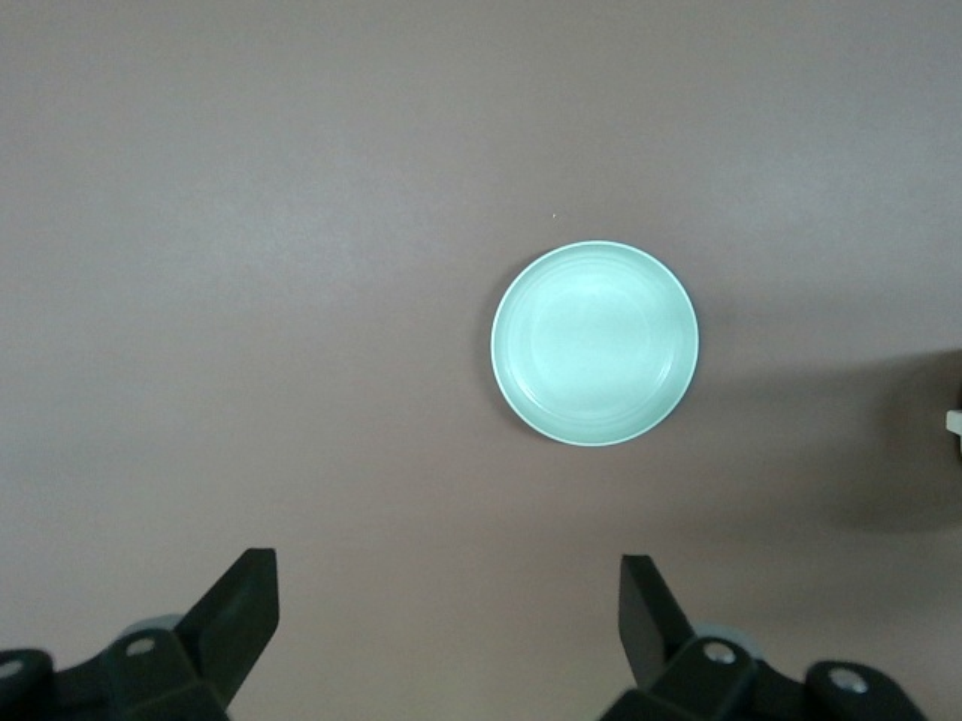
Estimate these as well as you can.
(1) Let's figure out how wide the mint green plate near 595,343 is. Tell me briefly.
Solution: The mint green plate near 595,343 has a width of 183 millimeters.
